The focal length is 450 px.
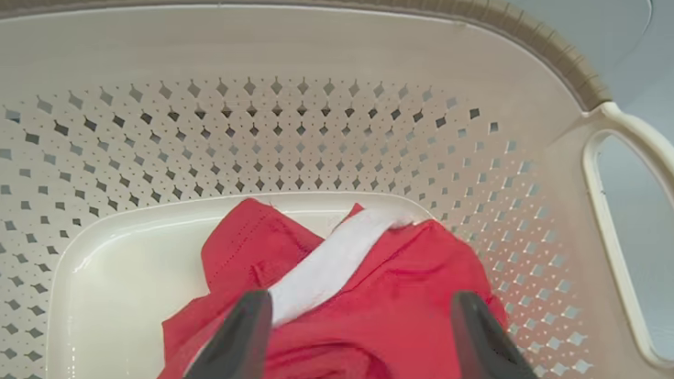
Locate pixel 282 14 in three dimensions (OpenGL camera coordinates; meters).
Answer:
(-0.021, 0.069, -0.185)

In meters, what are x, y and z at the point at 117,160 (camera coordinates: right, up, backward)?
(-0.110, 0.014, -0.235)

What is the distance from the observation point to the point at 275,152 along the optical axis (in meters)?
0.255

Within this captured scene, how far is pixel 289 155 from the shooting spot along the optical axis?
0.257m

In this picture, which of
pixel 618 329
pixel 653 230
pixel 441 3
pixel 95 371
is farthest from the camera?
pixel 653 230

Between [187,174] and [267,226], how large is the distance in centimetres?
6.0

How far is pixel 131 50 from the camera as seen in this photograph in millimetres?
188

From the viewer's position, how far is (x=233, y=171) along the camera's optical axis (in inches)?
10.26

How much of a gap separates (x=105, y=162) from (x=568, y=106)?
216 millimetres

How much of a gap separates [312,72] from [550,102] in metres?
0.104

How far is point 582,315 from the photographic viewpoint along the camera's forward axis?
15.9cm

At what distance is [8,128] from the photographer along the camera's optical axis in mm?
197

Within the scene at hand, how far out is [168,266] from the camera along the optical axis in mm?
263

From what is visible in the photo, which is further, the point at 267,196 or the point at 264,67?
the point at 267,196

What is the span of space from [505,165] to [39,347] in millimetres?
251

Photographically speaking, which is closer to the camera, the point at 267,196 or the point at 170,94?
the point at 170,94

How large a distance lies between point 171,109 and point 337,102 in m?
0.078

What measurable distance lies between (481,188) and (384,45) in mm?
83

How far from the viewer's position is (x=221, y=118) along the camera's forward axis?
22.8 centimetres

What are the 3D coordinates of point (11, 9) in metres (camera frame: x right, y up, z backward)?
(-0.113, 0.063, -0.165)

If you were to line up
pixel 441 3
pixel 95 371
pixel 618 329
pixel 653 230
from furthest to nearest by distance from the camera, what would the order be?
1. pixel 653 230
2. pixel 95 371
3. pixel 441 3
4. pixel 618 329

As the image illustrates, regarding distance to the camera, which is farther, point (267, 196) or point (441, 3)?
point (267, 196)

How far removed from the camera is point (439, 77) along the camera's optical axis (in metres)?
0.206
